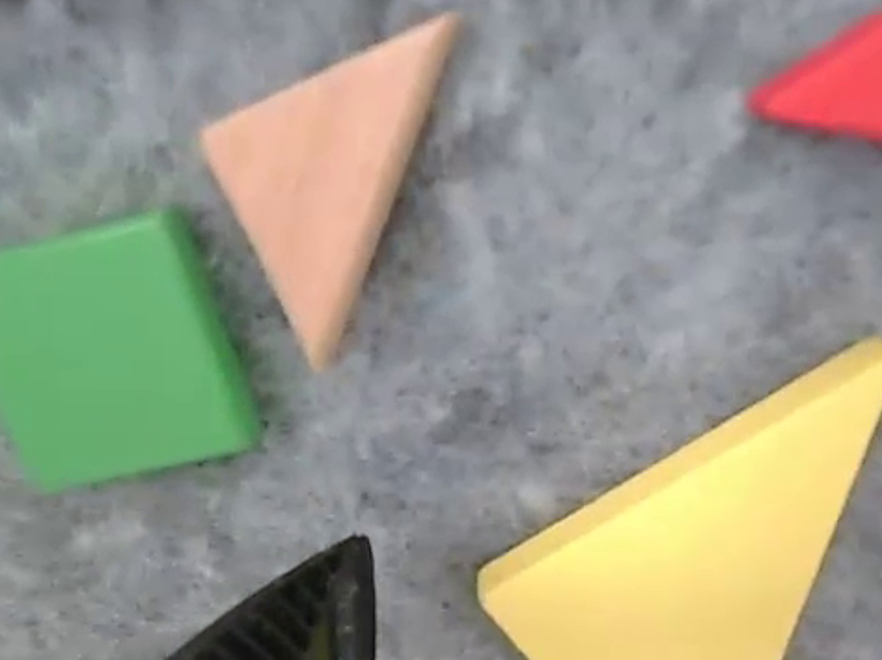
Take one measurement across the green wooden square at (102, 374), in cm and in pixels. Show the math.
Actual size ≈ 3.5 cm
Edge pixels: (67, 236), (128, 475)
Size in pixels = sqrt((128 - 67)^2 + (475 - 236)^2) = 247 px
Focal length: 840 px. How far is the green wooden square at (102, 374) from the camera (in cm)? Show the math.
Distance = focal length * actual size / size in pixels = 840 * 3.5 / 247 = 11.9 cm
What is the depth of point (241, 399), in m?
0.124
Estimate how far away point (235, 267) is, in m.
0.122
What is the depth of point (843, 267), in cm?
11.9
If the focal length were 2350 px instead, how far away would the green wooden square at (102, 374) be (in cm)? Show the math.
Distance = focal length * actual size / size in pixels = 2350 * 3.5 / 247 = 33.3 cm
